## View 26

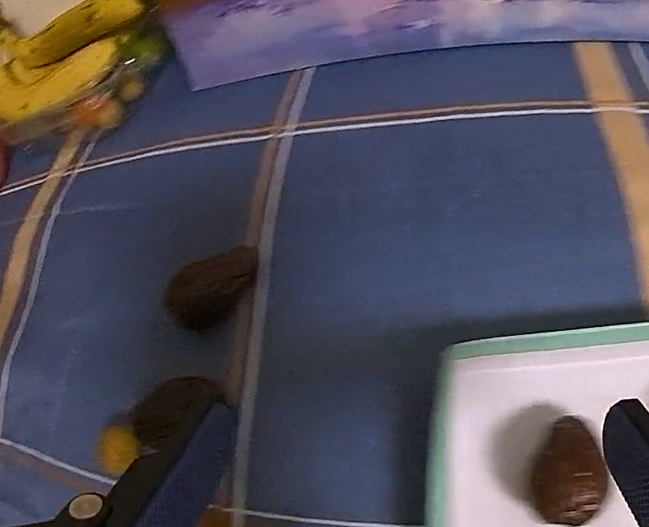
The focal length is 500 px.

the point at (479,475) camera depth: 18.5 cm.
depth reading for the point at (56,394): 27.7 cm.
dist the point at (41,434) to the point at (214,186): 19.8 cm.
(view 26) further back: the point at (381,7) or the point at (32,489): The point at (381,7).
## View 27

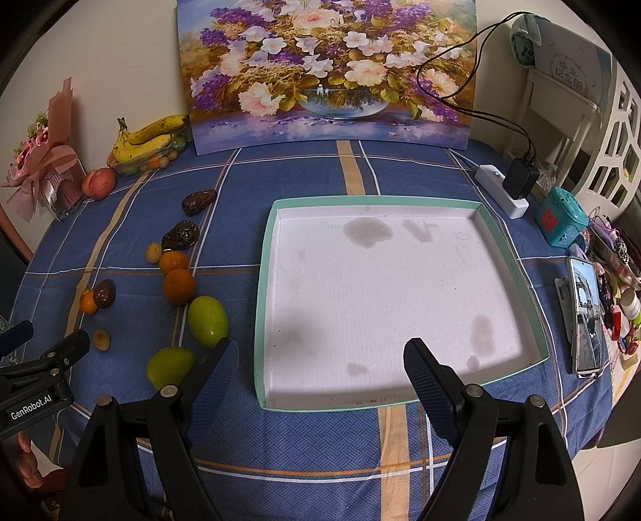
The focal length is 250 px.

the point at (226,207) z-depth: 32.8 cm.
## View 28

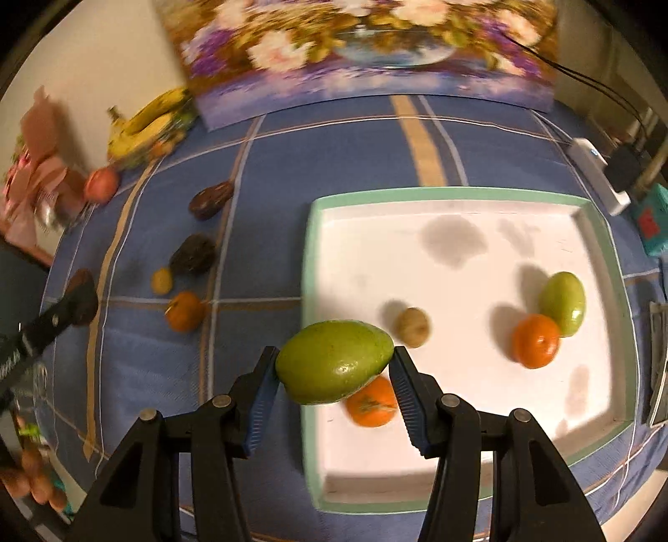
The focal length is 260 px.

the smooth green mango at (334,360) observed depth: 9.5 cm.
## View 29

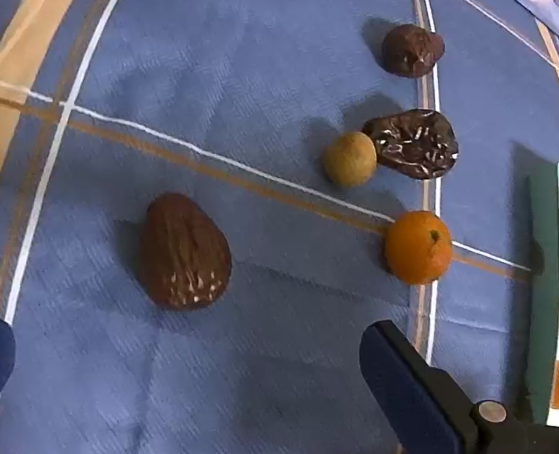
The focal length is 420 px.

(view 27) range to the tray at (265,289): 23.4 cm.
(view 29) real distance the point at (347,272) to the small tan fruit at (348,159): 5.3 cm.
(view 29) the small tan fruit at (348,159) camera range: 19.1 cm.
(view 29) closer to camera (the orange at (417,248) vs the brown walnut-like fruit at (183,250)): The brown walnut-like fruit.
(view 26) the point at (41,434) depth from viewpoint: 26.7 cm.
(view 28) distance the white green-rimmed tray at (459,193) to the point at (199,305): 24.4 cm.
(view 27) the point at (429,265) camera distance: 26.5 cm.
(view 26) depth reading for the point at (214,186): 31.2 cm.
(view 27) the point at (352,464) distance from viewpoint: 15.9 cm.
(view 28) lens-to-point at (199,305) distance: 20.4 cm.
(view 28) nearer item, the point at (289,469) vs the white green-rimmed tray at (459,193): The point at (289,469).
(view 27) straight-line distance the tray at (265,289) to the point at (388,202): 18.7 cm.
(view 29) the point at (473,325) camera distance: 22.9 cm.
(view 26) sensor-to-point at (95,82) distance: 35.5 cm.
